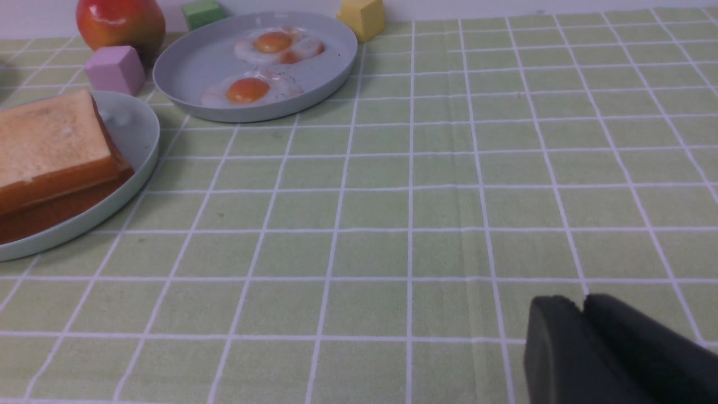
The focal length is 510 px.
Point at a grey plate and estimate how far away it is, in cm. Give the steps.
Location: (198, 62)
Edge pixels: (154, 80), (356, 54)
Size in pixels = sqrt((356 - 154)^2 + (80 - 54)^2) = 204 px
Actual size ≈ 18.6 cm
Distance from the camera = focal length * actual size / size in pixels = 510 * 18.6 / 204 = 46.5 cm
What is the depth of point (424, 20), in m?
0.547
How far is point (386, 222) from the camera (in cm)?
33.2
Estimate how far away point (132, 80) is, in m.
0.472
